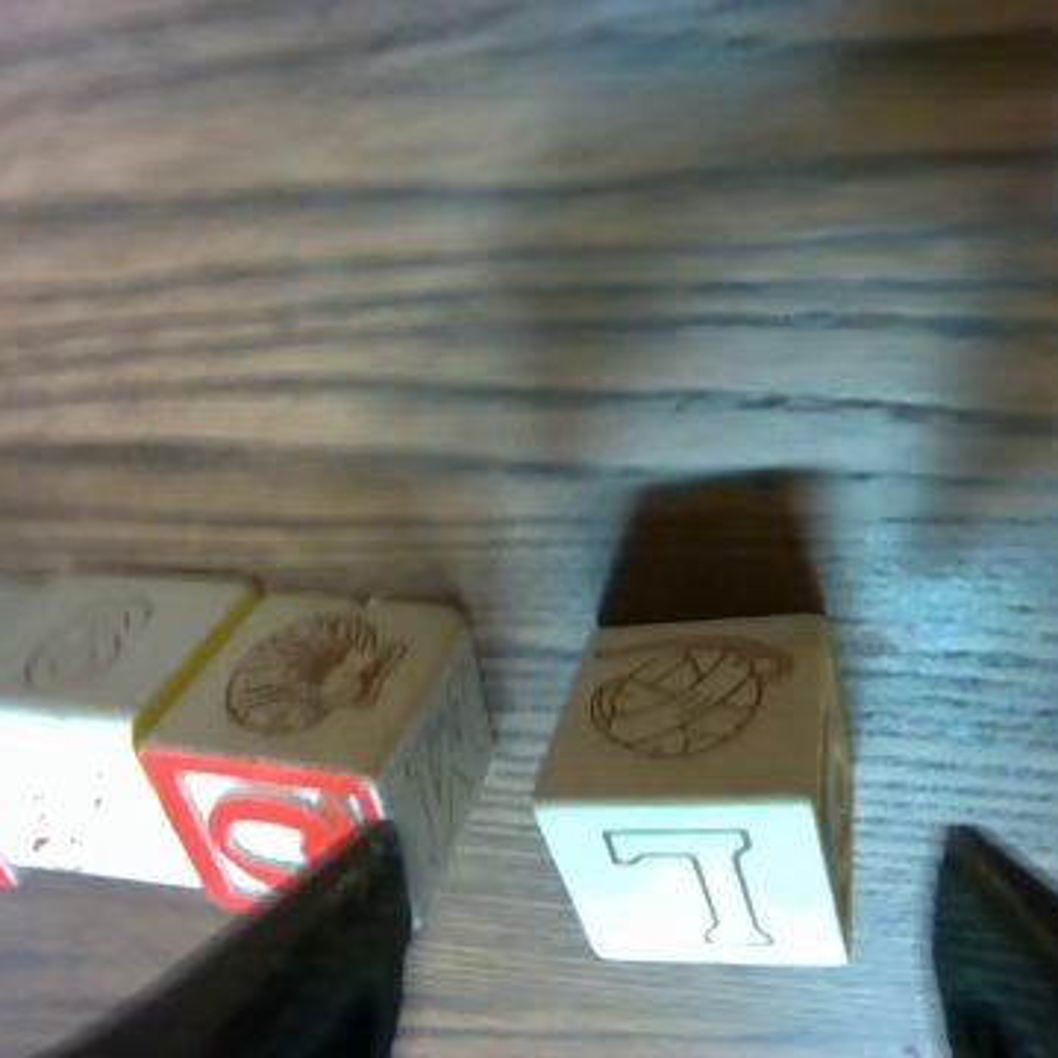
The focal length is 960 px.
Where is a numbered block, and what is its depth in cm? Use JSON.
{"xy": [692, 797], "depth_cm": 9.6}
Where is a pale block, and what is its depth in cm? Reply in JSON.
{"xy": [33, 721], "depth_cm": 11.1}
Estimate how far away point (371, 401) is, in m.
0.11
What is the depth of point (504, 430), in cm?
11.0
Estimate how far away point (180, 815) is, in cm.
11.3
